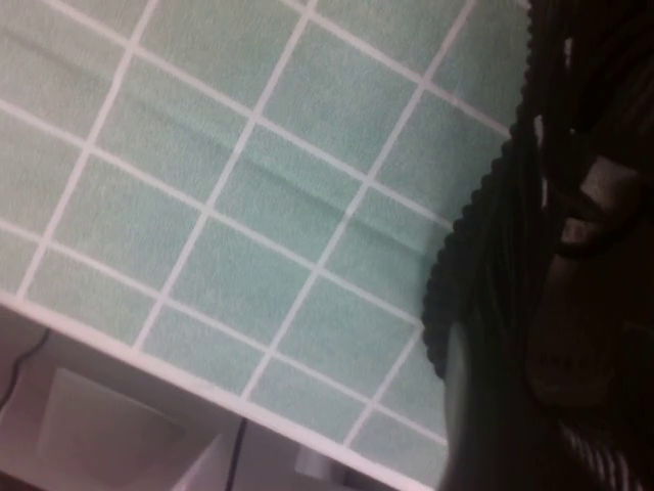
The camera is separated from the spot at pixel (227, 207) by 23.9 centimeters.
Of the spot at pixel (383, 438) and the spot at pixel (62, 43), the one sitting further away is the spot at pixel (383, 438).
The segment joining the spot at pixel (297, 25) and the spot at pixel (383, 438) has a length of 17.0 centimeters.
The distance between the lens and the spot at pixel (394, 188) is 23.8 centimeters.
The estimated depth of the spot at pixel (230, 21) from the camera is 22.1 centimeters.
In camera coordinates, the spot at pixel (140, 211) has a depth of 23.9 centimeters.
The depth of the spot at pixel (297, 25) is 22.2 centimeters.
